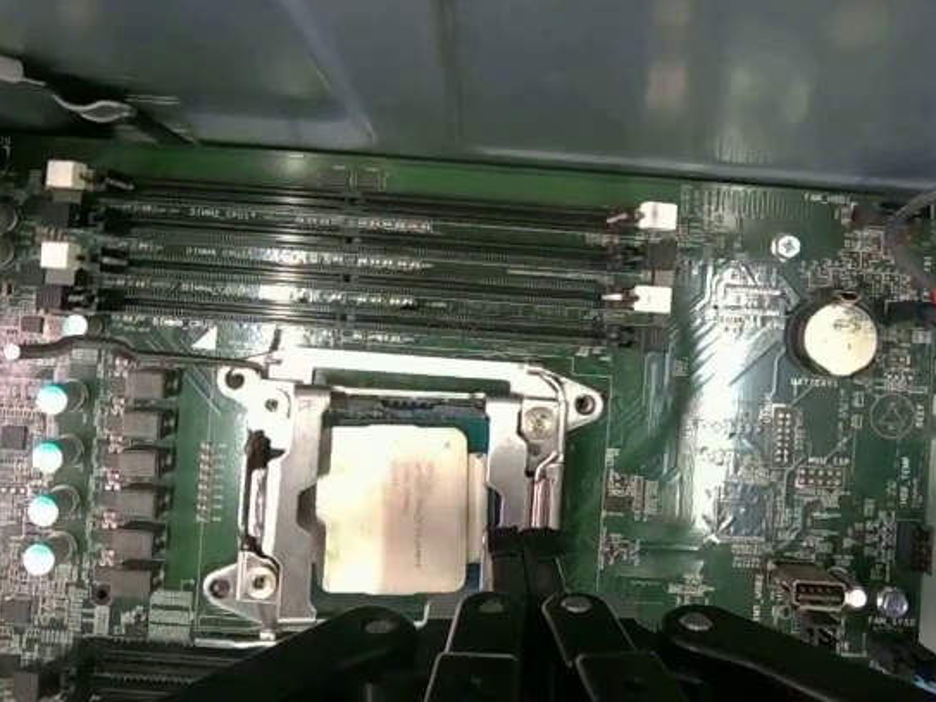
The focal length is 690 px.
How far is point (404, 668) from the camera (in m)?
0.103
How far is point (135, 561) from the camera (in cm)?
17.9
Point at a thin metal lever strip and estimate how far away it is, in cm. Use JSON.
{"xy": [540, 495], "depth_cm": 17.8}
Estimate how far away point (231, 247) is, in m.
0.183
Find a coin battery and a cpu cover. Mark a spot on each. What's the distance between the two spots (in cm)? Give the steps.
Coin battery: at (835, 335), depth ≈ 17.9 cm
Cpu cover: at (281, 461), depth ≈ 17.6 cm
Offset across the image ≈ 14.8 cm
Depth offset = 17.9 - 17.6 = 0.3 cm
Total distance = √(offset across the image² + depth offset²) = √(14.8² + 0.3²) = 14.8 cm
